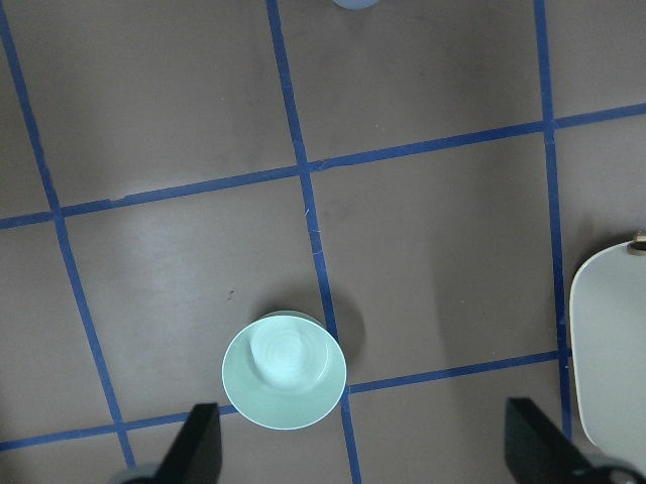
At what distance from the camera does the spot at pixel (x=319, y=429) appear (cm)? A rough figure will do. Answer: The spot at pixel (x=319, y=429) sits about 51 centimeters away.
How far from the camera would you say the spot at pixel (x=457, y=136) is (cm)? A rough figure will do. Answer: I'd estimate 44 centimeters.
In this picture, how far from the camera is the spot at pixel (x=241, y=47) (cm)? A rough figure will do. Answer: It's about 42 centimeters away.
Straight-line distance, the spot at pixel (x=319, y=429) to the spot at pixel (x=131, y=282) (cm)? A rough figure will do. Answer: Estimated: 25 centimeters.
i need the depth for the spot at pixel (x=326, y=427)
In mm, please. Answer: 506 millimeters.
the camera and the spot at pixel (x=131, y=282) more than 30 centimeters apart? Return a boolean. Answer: True
